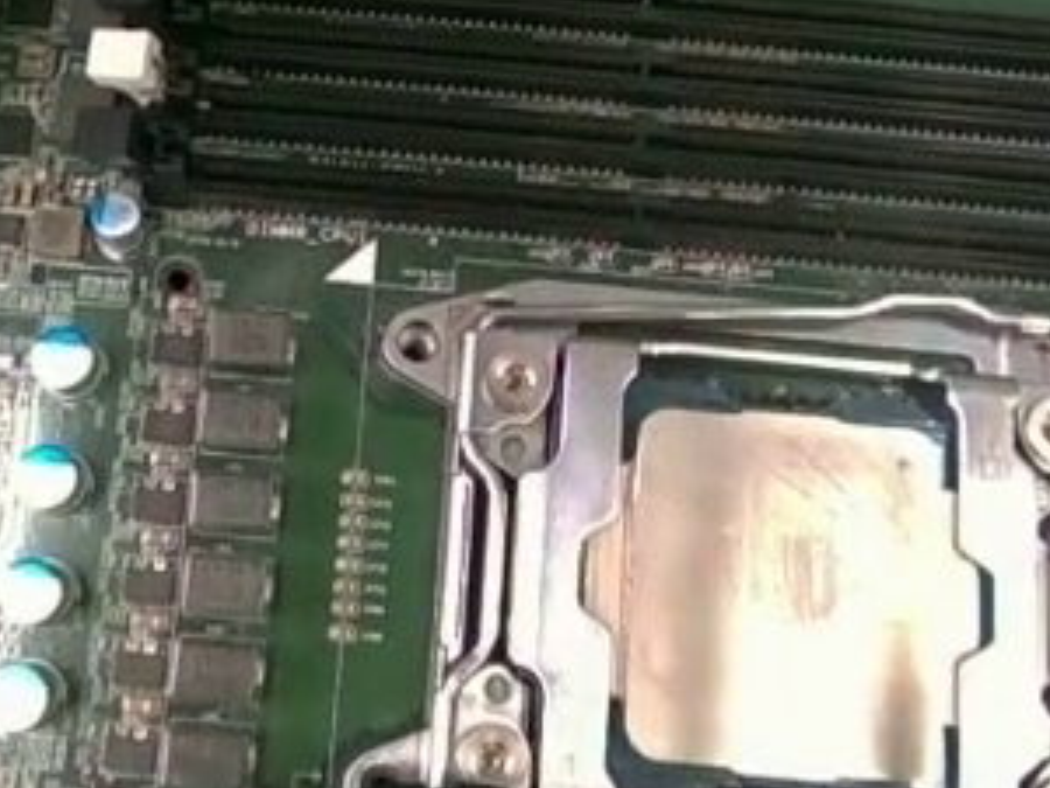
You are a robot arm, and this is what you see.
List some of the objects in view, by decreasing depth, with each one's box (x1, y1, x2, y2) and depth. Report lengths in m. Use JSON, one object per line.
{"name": "cylindrical capacitor", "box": [88, 182, 147, 263], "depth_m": 0.177}
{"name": "cylindrical capacitor", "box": [28, 322, 105, 399], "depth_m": 0.172}
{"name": "cylindrical capacitor", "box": [14, 441, 91, 515], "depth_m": 0.169}

